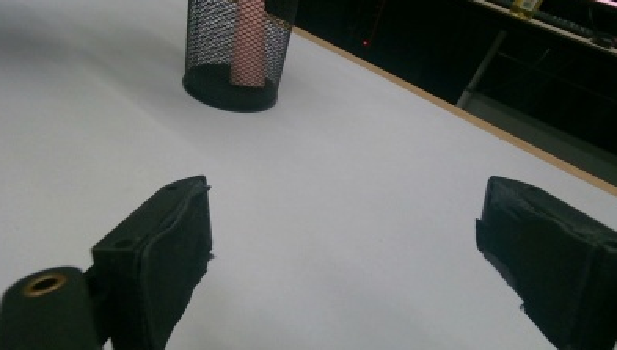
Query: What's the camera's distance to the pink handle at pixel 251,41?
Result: 0.25 metres
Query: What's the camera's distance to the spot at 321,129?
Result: 0.29 metres
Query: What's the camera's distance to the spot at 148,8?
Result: 0.42 metres
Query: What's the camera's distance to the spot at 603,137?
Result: 1.42 metres
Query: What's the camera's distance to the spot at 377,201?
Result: 0.23 metres
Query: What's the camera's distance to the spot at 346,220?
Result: 0.21 metres
